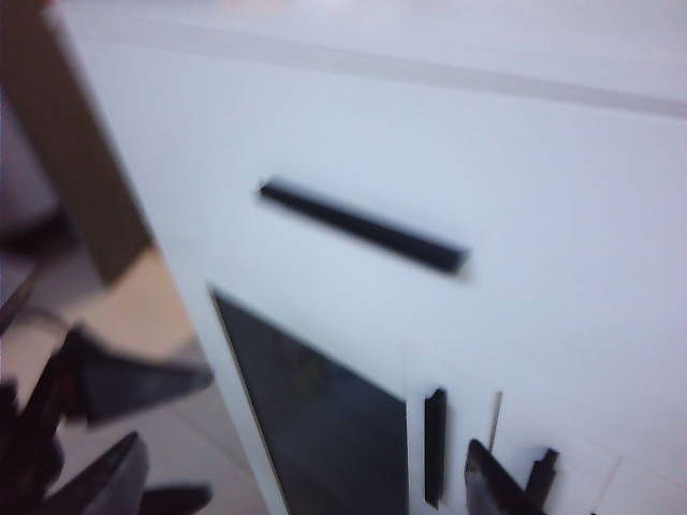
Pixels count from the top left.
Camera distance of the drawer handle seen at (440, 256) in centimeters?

25.0 centimetres

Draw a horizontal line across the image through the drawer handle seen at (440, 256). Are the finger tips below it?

yes

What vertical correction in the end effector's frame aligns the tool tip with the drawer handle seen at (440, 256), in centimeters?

down by 4.9 centimetres

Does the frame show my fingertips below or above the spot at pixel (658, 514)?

above

